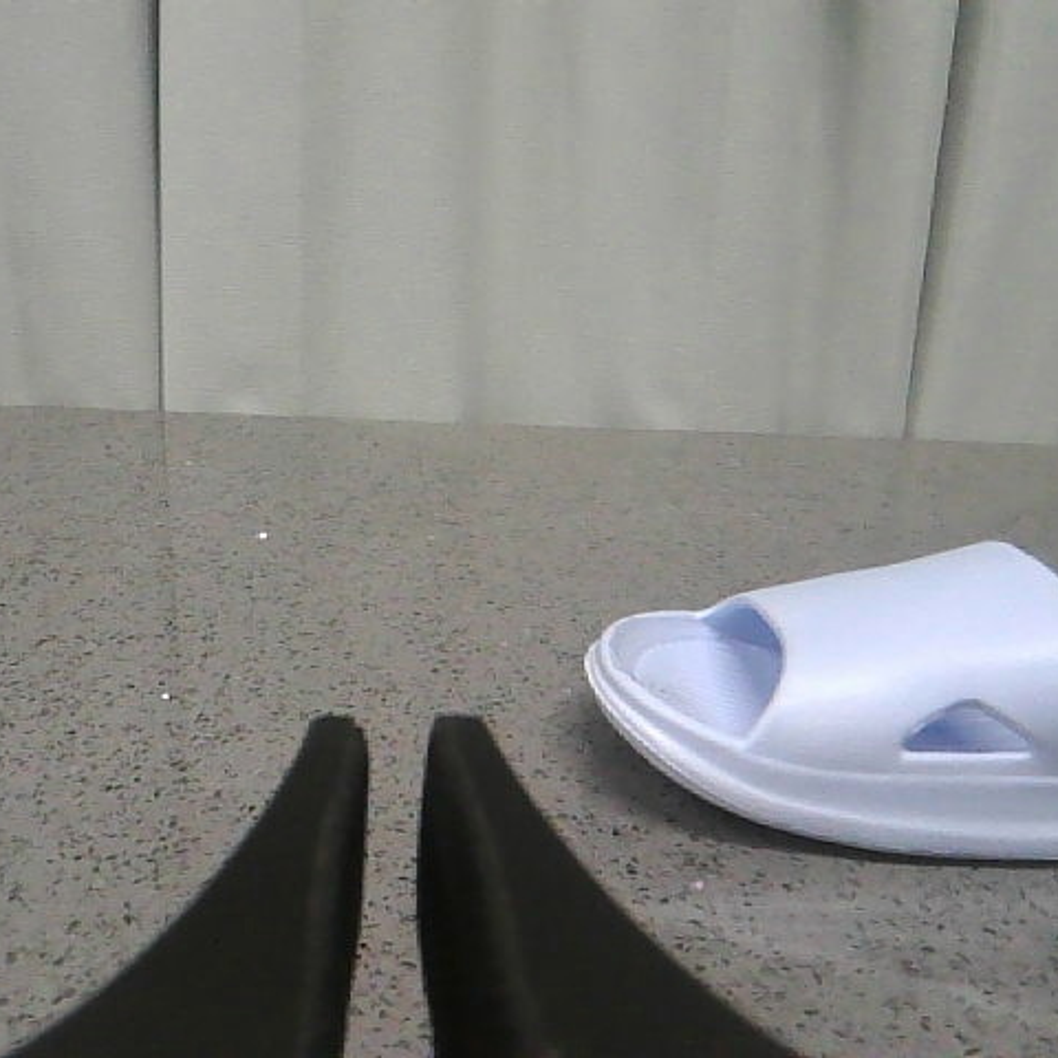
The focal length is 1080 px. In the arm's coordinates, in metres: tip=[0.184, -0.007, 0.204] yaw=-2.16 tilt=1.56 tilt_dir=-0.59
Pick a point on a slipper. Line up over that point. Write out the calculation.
Slipper: pixel (884, 706)
Where the gripper would land: below the picture
Gap right in the picture: about 0.125 m
Gap up in the picture: about 0.135 m
Picture right, in the arm's axes = (cos(yaw), sin(yaw)) = (cos(-2.16), sin(-2.16)) = (-0.556, -0.831)
Picture up, in the arm's axes = (-sin(yaw), cos(yaw)) = (0.831, -0.556)
Move = gap right * picture right + gap up * picture up = 0.125 * (-0.556, -0.831) + 0.135 * (0.831, -0.556) = (0.043, -0.179) m
New position = tip + move = (0.184, -0.007) + (0.043, -0.179) = (0.227, -0.186) m
Distance to move = sqrt(0.043^2 + (-0.179)^2) = 0.184 m
Lined up before moving (within 0.02 m)? 0.184 >= 0.02, so no
